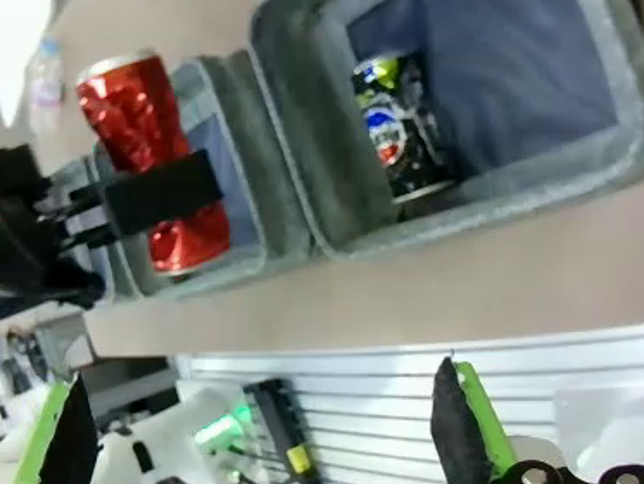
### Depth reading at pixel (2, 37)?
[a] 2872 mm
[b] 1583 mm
b

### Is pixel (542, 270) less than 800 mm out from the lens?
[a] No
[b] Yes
b

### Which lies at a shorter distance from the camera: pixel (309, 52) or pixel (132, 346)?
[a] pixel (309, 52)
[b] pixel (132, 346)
a

